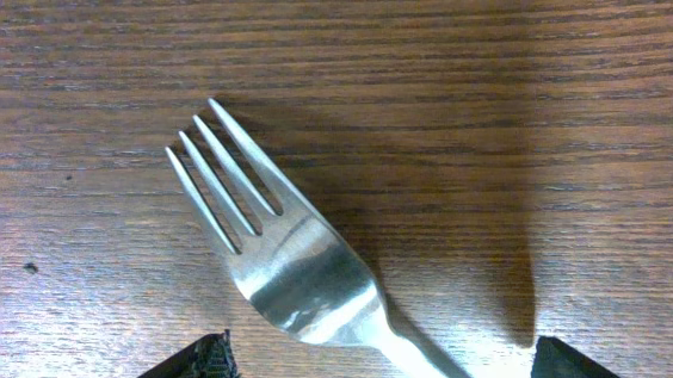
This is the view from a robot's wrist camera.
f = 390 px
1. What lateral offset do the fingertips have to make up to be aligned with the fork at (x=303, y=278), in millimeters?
Should be 19 mm to the left.
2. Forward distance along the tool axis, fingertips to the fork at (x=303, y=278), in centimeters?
Around 1.0 cm to go.
